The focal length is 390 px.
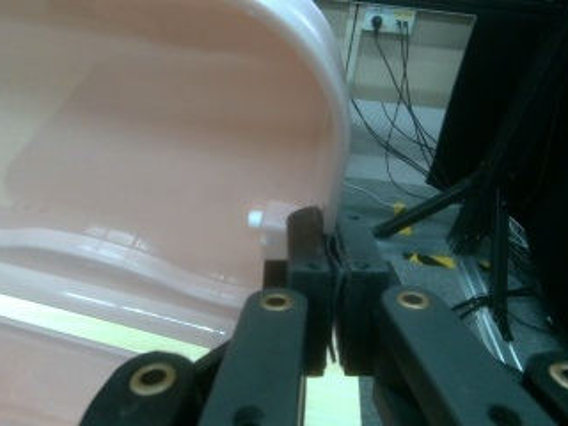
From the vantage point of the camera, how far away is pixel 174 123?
16.8 cm

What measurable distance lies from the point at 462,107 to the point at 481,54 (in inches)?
6.32

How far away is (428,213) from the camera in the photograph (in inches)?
48.33

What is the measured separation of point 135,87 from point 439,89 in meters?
1.429

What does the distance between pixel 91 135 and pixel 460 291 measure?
3.915ft

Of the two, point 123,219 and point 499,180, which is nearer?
point 123,219

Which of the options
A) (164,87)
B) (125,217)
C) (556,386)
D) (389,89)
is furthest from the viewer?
(389,89)

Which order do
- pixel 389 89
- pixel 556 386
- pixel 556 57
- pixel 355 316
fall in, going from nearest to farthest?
pixel 556 386 → pixel 355 316 → pixel 556 57 → pixel 389 89

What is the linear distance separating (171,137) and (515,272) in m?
1.327

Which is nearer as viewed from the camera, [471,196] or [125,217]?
[125,217]

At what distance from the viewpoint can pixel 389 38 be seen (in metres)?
1.345

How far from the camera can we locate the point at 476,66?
1103 mm

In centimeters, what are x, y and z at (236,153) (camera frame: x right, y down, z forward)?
(-2.0, -2.6, 16.6)

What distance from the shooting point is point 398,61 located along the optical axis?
1372mm

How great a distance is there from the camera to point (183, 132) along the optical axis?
6.62 inches

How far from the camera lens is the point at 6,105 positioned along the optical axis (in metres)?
0.176

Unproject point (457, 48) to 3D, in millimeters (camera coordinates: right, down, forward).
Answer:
(593, -563, 1306)

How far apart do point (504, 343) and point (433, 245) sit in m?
0.375

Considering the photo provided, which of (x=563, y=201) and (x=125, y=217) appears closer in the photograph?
(x=125, y=217)

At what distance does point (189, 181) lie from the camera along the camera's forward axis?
17.4 centimetres

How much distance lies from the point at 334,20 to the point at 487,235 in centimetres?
91.3

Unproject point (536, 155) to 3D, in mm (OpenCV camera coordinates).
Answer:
(743, -170, 1118)

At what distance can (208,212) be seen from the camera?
0.175 m
